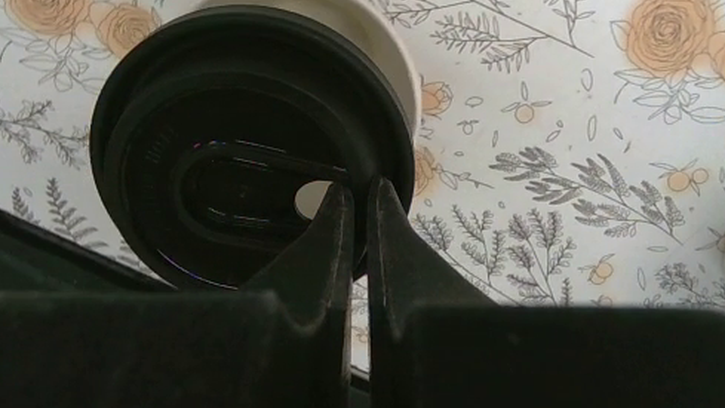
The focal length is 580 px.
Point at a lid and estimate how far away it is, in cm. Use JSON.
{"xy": [240, 106], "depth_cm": 13.9}
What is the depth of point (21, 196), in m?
0.293
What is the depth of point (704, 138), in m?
0.288
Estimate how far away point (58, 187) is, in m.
0.292
